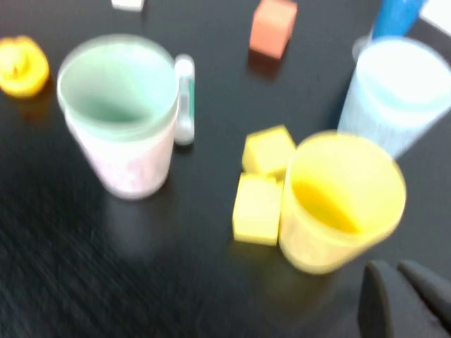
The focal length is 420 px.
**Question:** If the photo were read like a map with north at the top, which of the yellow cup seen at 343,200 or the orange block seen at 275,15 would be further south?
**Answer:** The yellow cup.

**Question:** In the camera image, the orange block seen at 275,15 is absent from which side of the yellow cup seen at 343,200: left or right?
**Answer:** Right.

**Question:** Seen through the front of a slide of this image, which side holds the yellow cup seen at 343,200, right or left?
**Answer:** Right.

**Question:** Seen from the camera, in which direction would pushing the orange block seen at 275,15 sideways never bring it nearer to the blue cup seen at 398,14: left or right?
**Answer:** Left.

